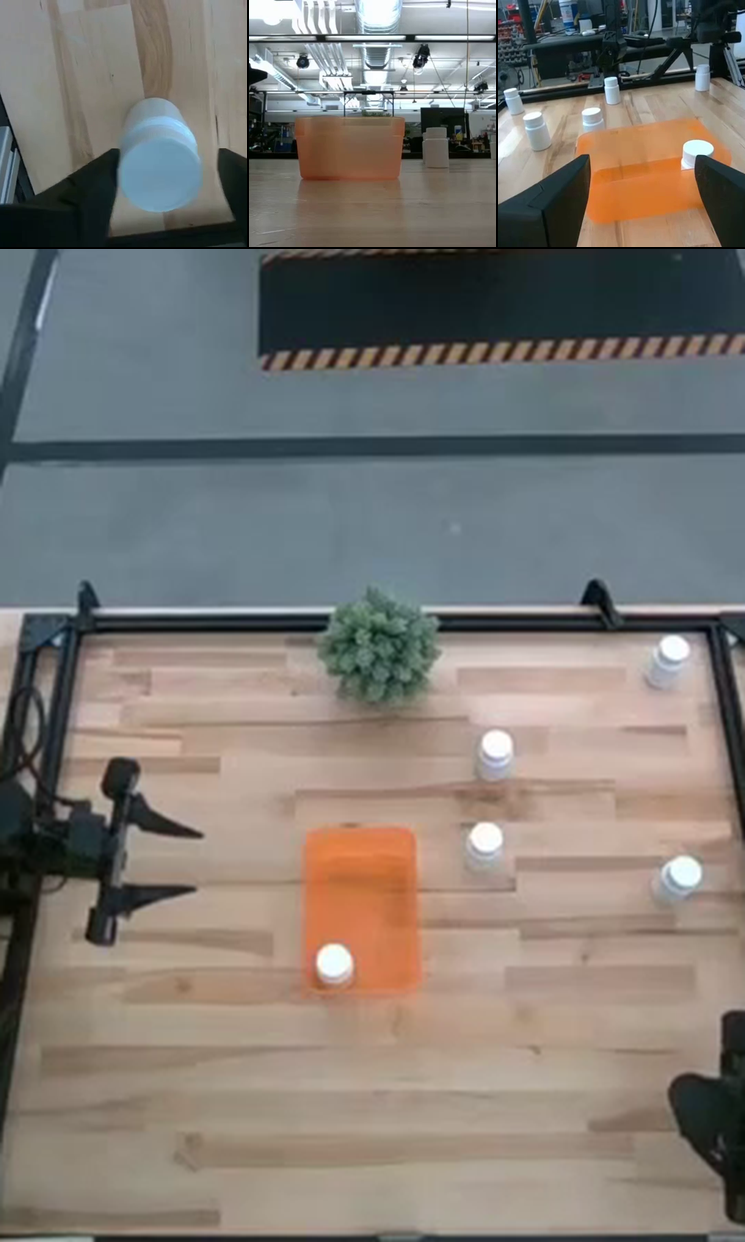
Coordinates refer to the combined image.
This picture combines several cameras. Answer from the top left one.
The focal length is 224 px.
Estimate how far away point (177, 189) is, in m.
0.094
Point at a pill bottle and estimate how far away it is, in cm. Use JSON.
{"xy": [159, 163], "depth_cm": 9.3}
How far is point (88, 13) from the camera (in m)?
0.134
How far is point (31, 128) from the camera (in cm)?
15.4
